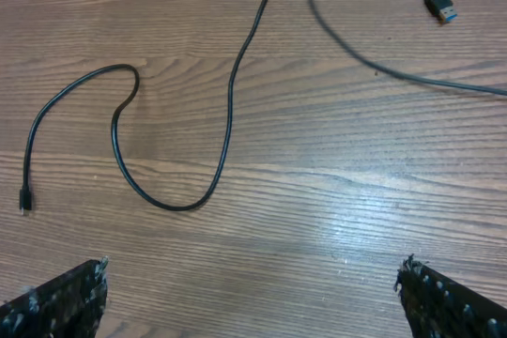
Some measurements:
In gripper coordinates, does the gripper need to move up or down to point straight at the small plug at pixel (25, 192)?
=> down
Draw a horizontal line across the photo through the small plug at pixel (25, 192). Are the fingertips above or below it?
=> below
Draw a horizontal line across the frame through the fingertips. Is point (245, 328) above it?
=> no
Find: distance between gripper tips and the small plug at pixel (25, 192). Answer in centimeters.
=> 33.9 centimeters
